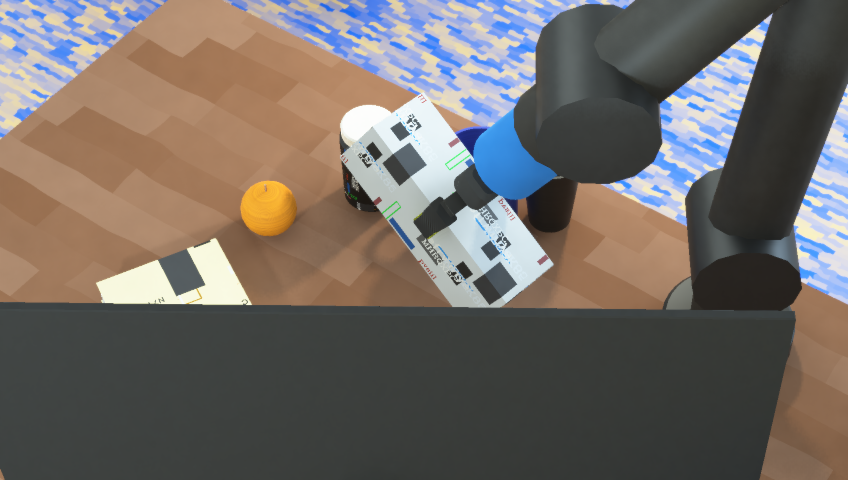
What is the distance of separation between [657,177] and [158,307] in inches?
81.35

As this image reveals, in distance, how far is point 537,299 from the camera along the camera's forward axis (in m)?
1.777

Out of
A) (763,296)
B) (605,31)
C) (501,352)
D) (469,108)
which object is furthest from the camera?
(469,108)

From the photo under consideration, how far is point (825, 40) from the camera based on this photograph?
1.364 metres

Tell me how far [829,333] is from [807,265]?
1.255m

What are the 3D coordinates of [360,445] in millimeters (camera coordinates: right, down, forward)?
(-48, 156, 1261)

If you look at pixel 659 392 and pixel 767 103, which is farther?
pixel 767 103

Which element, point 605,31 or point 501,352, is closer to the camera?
point 501,352

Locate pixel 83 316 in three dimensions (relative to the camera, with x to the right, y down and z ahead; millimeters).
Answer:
(-236, 53, 1152)

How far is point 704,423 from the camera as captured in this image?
1222 mm

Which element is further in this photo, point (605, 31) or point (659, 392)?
point (605, 31)

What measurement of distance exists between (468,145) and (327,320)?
2.291 ft

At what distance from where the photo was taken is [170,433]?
1.259m

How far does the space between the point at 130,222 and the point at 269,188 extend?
17.2cm

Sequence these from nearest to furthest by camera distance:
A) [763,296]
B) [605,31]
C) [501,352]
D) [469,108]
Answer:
[501,352] < [605,31] < [763,296] < [469,108]

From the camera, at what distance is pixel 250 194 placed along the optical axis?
1816 mm

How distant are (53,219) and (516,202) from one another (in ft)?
1.715

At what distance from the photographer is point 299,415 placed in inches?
48.58

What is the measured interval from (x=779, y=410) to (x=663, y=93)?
455 millimetres

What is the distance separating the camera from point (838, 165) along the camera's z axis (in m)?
3.118

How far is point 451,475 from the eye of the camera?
4.227 ft

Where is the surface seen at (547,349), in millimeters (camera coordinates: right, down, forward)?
(86, 77, 1161)

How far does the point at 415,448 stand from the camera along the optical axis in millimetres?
1262
